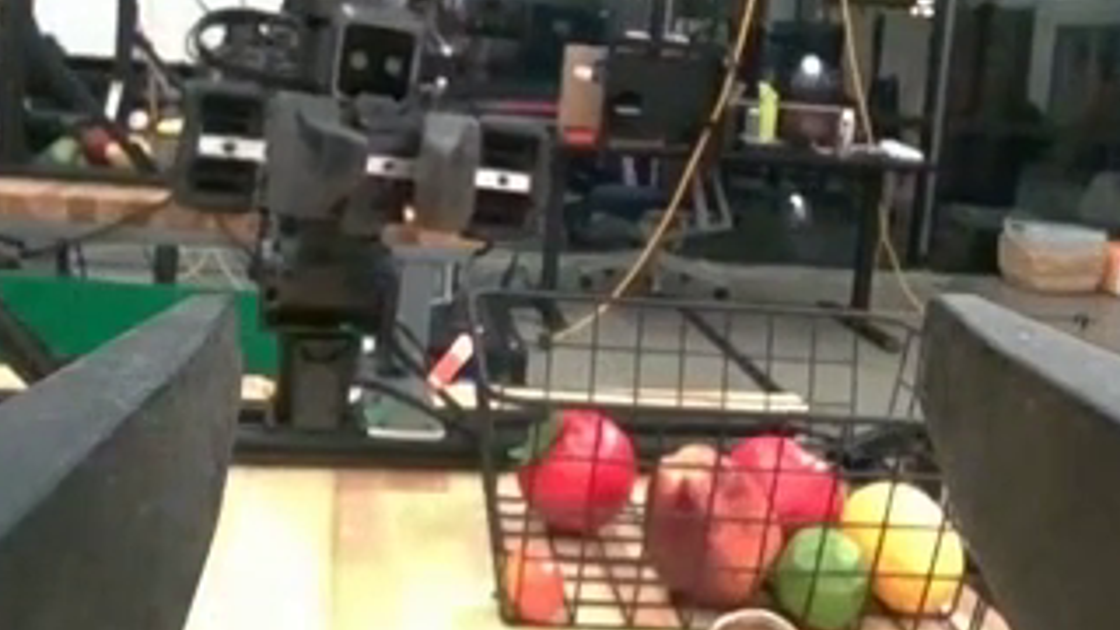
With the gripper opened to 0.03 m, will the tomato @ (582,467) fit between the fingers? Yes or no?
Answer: No.
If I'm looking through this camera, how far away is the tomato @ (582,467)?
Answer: Around 64.2 cm.
